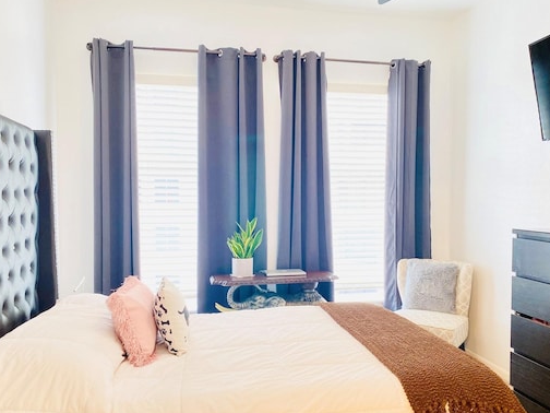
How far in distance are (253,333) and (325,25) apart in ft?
9.03

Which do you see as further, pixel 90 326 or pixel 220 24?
pixel 220 24

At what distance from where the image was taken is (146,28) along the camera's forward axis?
11.6 feet

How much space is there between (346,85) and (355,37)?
0.43m

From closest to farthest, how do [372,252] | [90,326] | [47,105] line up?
[90,326] → [47,105] → [372,252]

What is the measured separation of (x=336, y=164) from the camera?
3.82 meters

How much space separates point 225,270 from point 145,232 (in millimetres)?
717

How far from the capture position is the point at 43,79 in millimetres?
3205

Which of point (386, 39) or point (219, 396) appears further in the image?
point (386, 39)

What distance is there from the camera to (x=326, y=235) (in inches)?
143

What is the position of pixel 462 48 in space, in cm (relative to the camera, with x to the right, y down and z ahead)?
(165, -139, 375)

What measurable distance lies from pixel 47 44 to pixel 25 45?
22.1 inches

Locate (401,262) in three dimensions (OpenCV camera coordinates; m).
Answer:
(1.08, 0.48, 3.62)

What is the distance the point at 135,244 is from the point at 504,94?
9.93 ft

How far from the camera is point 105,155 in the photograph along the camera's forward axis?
3348 mm

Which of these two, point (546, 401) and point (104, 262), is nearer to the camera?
point (546, 401)

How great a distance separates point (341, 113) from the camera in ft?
12.6

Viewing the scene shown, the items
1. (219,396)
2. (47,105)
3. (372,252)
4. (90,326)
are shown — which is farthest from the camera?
(372,252)

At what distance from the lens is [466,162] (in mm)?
3684

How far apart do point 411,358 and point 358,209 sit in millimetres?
2205

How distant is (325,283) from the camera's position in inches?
143

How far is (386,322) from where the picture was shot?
90.3 inches

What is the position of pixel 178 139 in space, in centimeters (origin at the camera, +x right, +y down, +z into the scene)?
(-78, -55, 361)
